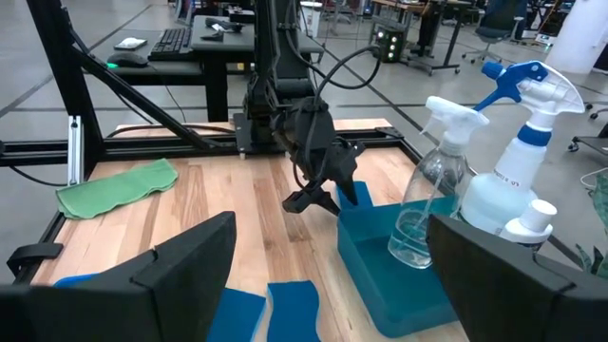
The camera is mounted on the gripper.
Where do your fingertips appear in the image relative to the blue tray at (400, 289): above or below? Above.
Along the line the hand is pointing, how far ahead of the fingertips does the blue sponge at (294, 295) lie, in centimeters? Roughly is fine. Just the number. 24
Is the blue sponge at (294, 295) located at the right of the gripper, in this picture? Nope.
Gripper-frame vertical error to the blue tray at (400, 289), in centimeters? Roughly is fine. down by 27
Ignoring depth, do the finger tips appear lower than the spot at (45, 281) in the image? Nope.
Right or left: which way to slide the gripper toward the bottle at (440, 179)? right
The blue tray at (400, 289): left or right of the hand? right
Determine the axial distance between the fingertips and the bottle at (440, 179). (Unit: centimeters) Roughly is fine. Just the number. 29
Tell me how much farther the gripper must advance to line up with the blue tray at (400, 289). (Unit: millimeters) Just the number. 273
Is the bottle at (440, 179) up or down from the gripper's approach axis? down
